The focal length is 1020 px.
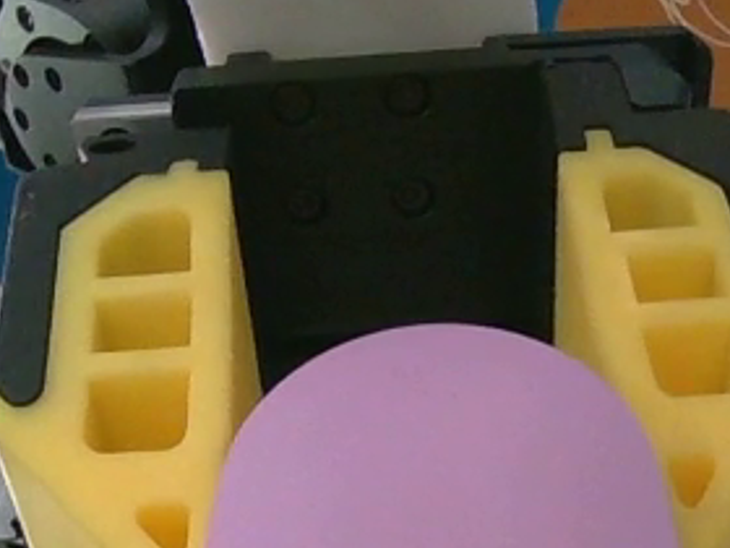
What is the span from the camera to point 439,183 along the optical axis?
15.0 centimetres

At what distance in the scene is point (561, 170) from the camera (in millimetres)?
125

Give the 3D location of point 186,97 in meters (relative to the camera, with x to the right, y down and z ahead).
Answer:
(-0.024, -0.024, 0.146)

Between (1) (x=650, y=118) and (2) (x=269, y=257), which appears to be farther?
(2) (x=269, y=257)

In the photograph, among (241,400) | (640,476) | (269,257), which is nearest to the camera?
(640,476)

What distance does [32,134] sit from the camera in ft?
0.942

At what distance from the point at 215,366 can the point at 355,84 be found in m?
0.054

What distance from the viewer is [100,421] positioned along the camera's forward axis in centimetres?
10.7

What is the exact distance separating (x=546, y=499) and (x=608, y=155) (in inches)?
2.28

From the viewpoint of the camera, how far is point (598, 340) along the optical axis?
10.8 cm

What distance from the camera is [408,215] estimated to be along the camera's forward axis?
0.499ft

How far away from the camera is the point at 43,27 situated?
10.76 inches

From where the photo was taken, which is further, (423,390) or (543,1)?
(543,1)

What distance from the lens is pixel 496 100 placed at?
146mm

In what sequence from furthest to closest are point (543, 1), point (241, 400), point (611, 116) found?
point (543, 1) > point (611, 116) > point (241, 400)

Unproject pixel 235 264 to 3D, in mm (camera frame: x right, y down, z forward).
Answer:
(-15, -1, 123)

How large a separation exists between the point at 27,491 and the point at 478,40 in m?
0.097

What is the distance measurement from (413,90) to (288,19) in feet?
0.080

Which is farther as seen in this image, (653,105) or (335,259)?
(335,259)

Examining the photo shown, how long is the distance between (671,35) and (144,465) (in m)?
0.105

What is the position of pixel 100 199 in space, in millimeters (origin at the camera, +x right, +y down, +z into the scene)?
(-32, -9, 128)

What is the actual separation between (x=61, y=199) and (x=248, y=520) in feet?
0.199

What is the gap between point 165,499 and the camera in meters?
0.096
